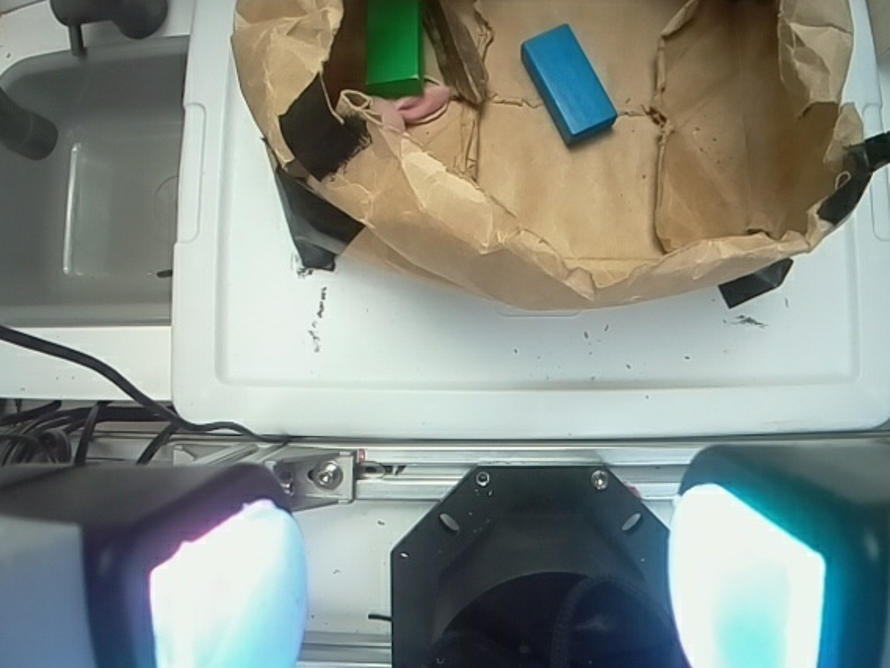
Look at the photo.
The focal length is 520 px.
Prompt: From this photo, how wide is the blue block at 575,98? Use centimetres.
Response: 3.1

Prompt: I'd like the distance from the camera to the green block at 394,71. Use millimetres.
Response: 271

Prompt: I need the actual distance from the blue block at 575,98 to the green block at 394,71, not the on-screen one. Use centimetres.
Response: 9.9

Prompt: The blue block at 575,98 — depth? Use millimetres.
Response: 278

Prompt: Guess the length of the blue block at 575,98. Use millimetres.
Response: 64

